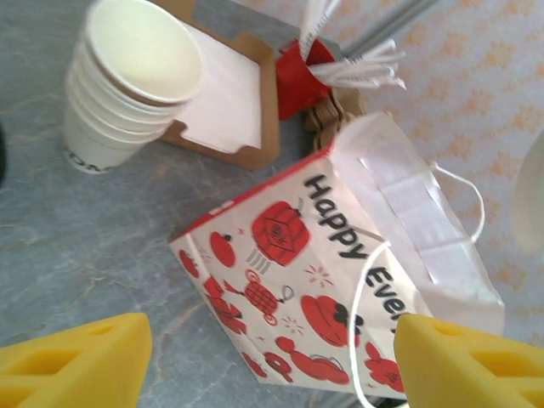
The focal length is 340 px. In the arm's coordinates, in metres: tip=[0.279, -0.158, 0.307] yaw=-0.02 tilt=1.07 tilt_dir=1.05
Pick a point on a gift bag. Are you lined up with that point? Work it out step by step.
Gift bag: at (274, 259)
Spot straight below the gripper: (58, 347)
Gap right in the picture ≈ 0.111 m
Gap up in the picture ≈ 0.065 m
Picture right, in the arm's axes = (cos(yaw), sin(yaw)) = (cos(-0.02), sin(-0.02)) = (1.000, -0.020)
Picture up, in the arm's axes = (-sin(yaw), cos(yaw)) = (0.020, 1.000)
Move = gap right × picture right + gap up × picture up = 0.111 × (1.000, -0.020) + 0.065 × (0.020, 1.000) = (0.112, 0.063) m
Target = tip + move = (0.279, -0.158) + (0.112, 0.063) = (0.391, -0.095) m
Distance to move = √(0.112² + 0.063²) = 0.129 m
Lined up (within 0.02 m)? 0.129 ≥ 0.02, so no
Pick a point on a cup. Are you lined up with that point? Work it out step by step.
Cup: at (146, 53)
Spot straight below the gripper: (58, 347)
Gap right in the picture ≈ -0.017 m, after correcting for the viewing angle (in raw pixels, the point is right of the landing spot)
Gap up in the picture ≈ 0.210 m
Picture right, in the arm's axes = (cos(yaw), sin(yaw)) = (cos(-0.02), sin(-0.02)) = (1.000, -0.020)
Picture up, in the arm's axes = (-sin(yaw), cos(yaw)) = (0.020, 1.000)
Move = gap right × picture right + gap up × picture up = -0.017 × (1.000, -0.020) + 0.210 × (0.020, 1.000) = (-0.013, 0.210) m
Target = tip + move = (0.279, -0.158) + (-0.013, 0.210) = (0.266, 0.052) m
Distance to move = √((-0.013)² + 0.210²) = 0.210 m
Lined up (within 0.02 m)? 0.210 ≥ 0.02, so no
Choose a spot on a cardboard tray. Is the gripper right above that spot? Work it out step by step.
Cardboard tray: at (252, 157)
Spot straight below the gripper: (58, 347)
Gap right in the picture ≈ 0.182 m
Gap up in the picture ≈ 0.254 m
Picture right, in the arm's axes = (cos(yaw), sin(yaw)) = (cos(-0.02), sin(-0.02)) = (1.000, -0.020)
Picture up, in the arm's axes = (-sin(yaw), cos(yaw)) = (0.020, 1.000)
Move = gap right × picture right + gap up × picture up = 0.182 × (1.000, -0.020) + 0.254 × (0.020, 1.000) = (0.187, 0.250) m
Target = tip + move = (0.279, -0.158) + (0.187, 0.250) = (0.466, 0.092) m
Distance to move = √(0.187² + 0.250²) = 0.312 m
Lined up (within 0.02 m)? 0.312 ≥ 0.02, so no
